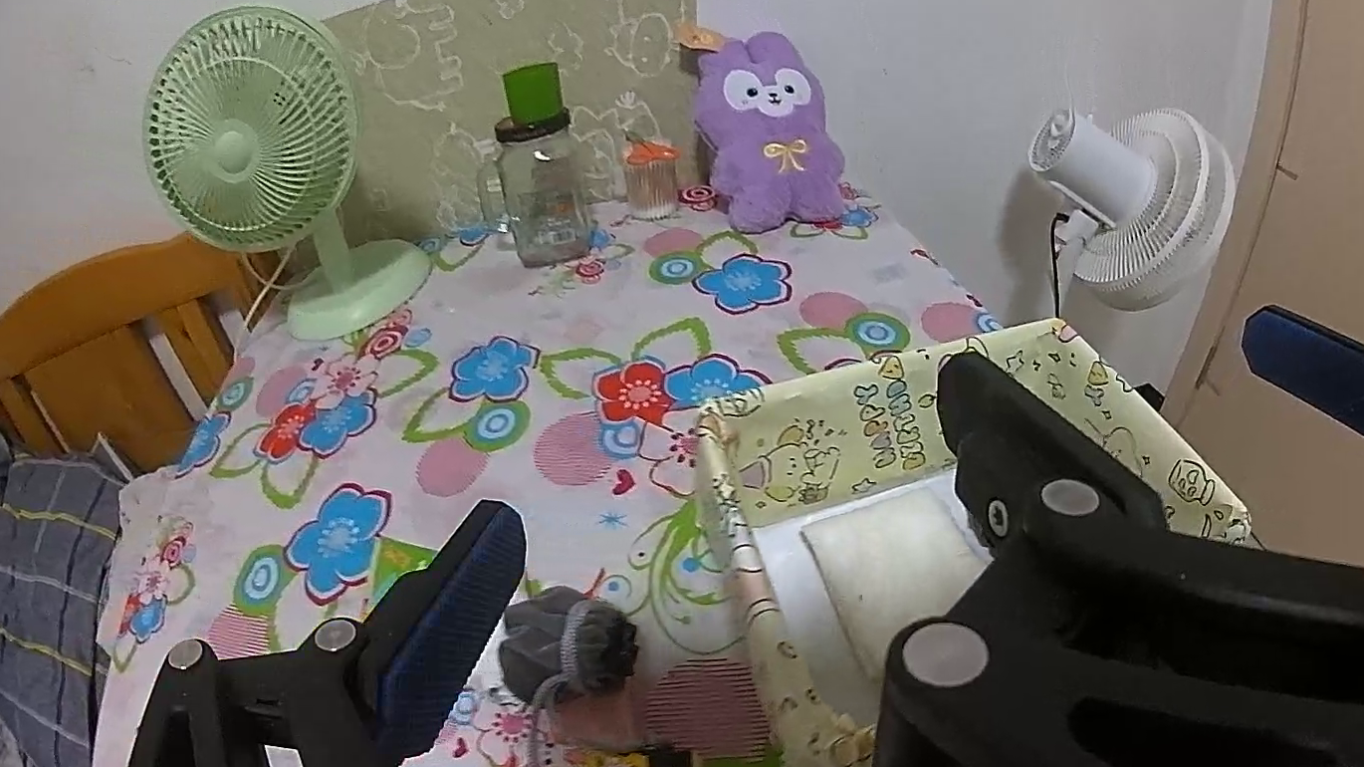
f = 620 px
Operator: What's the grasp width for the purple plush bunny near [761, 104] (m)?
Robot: 0.117 m
